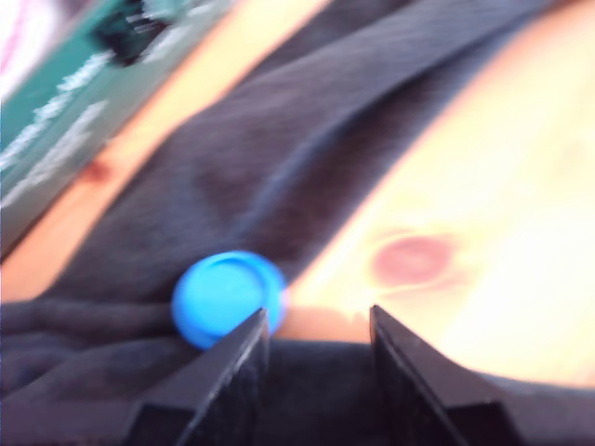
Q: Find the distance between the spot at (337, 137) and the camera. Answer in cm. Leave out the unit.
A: 16.4
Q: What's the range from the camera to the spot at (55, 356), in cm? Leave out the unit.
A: 12.9
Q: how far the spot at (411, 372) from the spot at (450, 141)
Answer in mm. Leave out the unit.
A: 108
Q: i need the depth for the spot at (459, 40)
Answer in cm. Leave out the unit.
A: 15.2
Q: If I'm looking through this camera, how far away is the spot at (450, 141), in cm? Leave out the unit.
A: 17.0
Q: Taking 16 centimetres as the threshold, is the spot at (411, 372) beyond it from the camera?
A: nope
